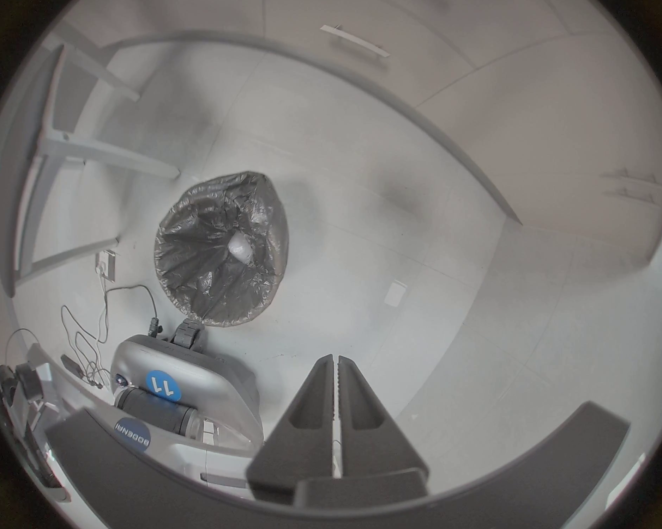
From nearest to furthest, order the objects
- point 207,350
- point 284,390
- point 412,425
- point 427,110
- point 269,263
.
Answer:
point 269,263, point 427,110, point 207,350, point 284,390, point 412,425

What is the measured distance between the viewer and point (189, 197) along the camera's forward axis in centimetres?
22.7

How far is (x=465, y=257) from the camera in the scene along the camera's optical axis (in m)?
0.704

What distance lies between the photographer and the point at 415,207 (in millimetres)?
583

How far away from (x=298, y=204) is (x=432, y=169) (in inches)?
19.27

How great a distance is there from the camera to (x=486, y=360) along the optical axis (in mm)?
649

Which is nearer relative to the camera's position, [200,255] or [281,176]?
[200,255]

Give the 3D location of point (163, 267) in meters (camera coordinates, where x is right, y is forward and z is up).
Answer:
(-0.288, 0.247, -0.006)

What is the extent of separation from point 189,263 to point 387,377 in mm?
924

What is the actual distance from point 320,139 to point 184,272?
1.574 feet

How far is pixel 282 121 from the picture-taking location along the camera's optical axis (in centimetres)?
42.5

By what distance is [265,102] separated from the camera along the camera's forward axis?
15.62 inches

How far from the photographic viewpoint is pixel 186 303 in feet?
0.902

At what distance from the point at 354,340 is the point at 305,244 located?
1.350ft

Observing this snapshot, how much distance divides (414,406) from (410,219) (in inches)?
44.03

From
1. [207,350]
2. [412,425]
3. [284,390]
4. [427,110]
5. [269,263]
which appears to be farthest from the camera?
[412,425]

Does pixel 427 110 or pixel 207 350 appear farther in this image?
pixel 207 350

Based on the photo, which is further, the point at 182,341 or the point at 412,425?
the point at 412,425

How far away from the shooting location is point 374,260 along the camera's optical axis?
603 mm

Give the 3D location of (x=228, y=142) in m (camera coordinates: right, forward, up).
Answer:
(-0.285, 0.409, 0.338)

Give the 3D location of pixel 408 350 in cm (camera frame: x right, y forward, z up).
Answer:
(36.4, 77.1, -40.5)

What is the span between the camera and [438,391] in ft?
2.666

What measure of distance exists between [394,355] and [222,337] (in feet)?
2.342
